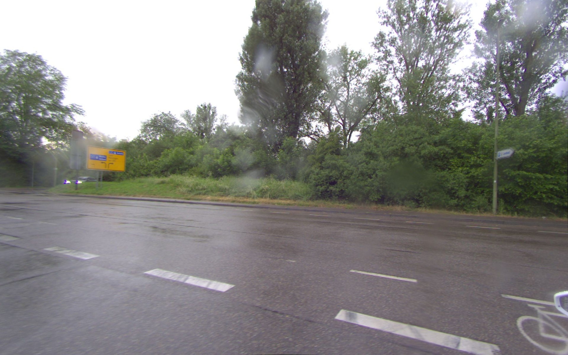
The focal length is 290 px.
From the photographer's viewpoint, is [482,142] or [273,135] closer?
[482,142]

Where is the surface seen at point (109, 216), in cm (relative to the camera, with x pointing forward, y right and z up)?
(995, -605, -122)

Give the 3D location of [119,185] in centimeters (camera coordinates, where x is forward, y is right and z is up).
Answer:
(2449, -1399, -47)

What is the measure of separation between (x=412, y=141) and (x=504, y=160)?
162 inches

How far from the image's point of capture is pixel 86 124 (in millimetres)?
41331

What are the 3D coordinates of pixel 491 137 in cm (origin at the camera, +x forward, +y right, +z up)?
(1313, 925, 184)

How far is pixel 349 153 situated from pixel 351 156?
0.37 m

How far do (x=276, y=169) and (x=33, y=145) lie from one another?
103 feet

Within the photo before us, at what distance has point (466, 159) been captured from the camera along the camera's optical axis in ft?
47.0

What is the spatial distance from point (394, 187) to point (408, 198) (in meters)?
0.89

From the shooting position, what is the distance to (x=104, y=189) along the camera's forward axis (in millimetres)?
23746

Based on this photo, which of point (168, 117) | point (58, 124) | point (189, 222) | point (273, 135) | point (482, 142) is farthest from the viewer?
point (168, 117)

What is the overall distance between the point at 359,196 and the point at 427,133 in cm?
677

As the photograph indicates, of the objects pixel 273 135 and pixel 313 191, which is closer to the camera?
pixel 313 191

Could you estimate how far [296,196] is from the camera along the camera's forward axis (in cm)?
1735

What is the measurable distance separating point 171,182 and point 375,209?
16488mm

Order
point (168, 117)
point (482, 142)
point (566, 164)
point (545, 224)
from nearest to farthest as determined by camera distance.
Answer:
point (545, 224) → point (566, 164) → point (482, 142) → point (168, 117)

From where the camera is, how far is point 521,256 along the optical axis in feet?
41.3

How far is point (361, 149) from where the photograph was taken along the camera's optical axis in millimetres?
16618

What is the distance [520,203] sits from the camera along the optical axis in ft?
42.1

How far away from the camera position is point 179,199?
18.2m

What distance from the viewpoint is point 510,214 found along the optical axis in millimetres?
12315

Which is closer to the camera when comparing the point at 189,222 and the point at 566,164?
the point at 189,222
